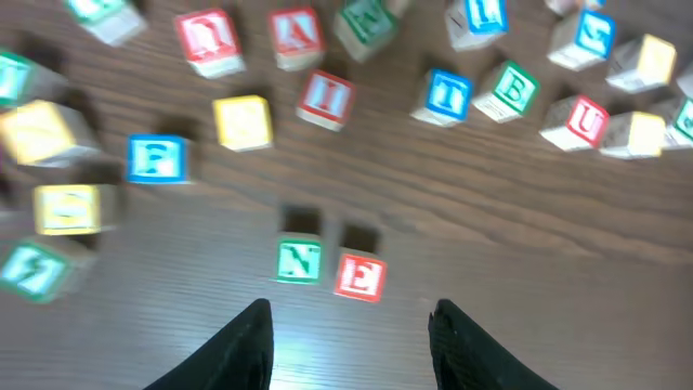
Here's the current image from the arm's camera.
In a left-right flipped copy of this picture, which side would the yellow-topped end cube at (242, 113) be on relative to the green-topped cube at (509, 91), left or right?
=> right
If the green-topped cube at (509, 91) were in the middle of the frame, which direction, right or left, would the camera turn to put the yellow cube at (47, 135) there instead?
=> left
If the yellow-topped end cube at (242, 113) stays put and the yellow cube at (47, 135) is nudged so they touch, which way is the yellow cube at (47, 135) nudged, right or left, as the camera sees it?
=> right
